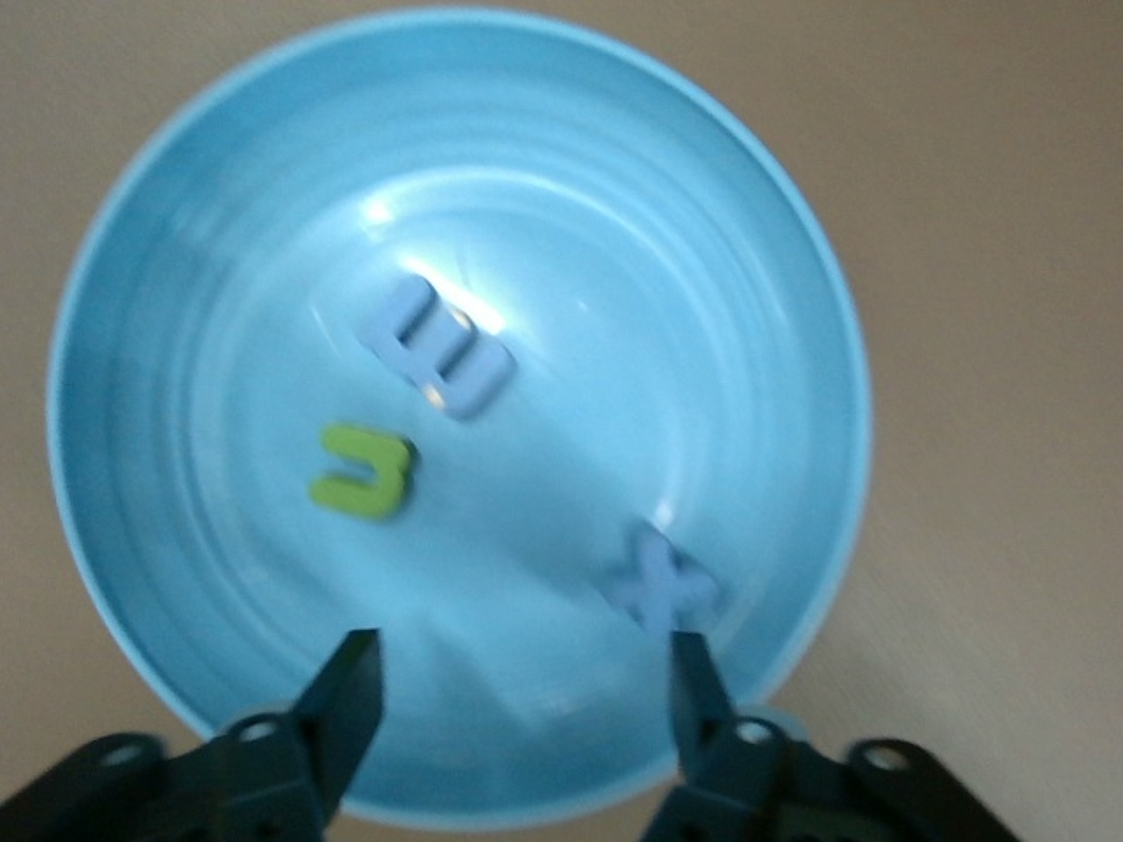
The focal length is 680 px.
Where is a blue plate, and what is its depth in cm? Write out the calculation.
Position in the image: (211, 264)
Opposite edges: (95, 224), (829, 608)
Span in the image = sqrt((829 - 95)^2 + (608 - 224)^2) = 828 px
True span: about 19.9 cm
Distance from the camera = focal length * true span / span in the image = 680 * 19.9 / 828 = 16.3 cm
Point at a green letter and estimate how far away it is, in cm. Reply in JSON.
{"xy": [390, 478], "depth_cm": 17.8}
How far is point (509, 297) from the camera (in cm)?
18.1
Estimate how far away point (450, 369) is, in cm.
18.0
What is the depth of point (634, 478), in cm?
18.5
